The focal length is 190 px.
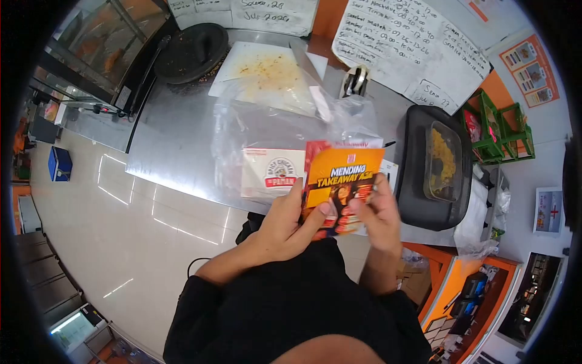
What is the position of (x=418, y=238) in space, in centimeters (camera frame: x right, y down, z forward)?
(64.6, 28.2, 77.7)

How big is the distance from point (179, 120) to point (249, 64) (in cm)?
29.5

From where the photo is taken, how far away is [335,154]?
20.2cm

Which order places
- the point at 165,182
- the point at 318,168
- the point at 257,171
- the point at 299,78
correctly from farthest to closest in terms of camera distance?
the point at 299,78 > the point at 165,182 > the point at 257,171 > the point at 318,168

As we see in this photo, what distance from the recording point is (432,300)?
0.604m

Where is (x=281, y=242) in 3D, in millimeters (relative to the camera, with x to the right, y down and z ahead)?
(-16, 72, 221)

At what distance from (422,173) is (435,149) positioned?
0.125 meters

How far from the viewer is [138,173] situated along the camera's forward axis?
467mm

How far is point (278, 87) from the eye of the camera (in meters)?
0.516

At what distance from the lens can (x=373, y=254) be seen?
31.5 cm

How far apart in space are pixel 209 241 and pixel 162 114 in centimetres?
112.3

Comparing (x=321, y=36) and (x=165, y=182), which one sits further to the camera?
(x=321, y=36)

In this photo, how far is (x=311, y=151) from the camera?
0.627ft

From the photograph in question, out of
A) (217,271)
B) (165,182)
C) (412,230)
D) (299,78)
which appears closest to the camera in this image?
(217,271)

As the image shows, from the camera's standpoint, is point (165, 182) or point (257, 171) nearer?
point (257, 171)

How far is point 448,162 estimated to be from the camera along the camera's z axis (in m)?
0.551

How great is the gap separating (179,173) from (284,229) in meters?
0.444

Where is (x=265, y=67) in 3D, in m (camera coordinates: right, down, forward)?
(-0.096, -0.376, 0.513)

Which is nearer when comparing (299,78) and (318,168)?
(318,168)

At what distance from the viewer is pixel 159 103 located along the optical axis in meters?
0.491

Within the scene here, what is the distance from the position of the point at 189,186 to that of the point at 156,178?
0.135 m

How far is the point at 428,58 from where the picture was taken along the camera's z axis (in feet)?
1.312

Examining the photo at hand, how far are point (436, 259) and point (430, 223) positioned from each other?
32.7cm
